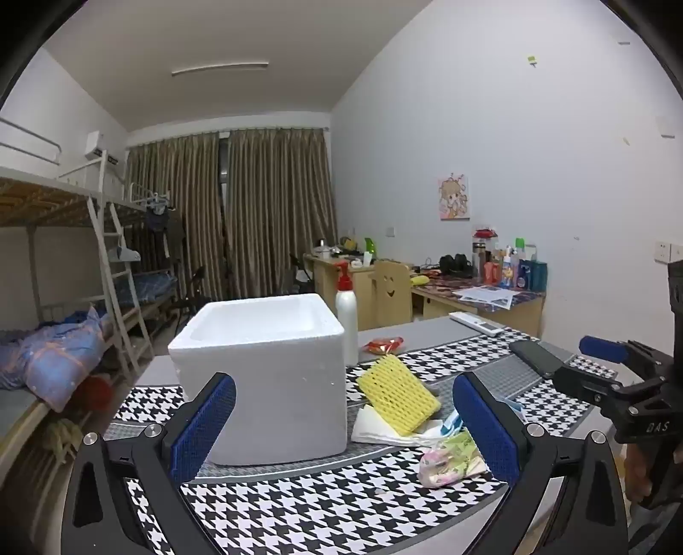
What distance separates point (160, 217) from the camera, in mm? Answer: 2316
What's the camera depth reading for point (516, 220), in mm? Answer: 1165
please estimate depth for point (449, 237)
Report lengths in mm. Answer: 1711
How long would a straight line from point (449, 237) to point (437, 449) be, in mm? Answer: 1714
